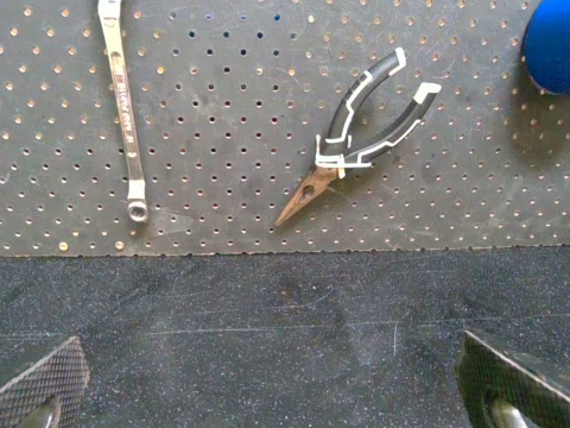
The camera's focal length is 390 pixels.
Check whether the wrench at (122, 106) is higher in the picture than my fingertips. Yes.
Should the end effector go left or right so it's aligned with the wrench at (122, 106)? Left, I think.
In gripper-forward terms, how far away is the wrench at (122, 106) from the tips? The wrench at (122, 106) is 8.8 inches ahead.
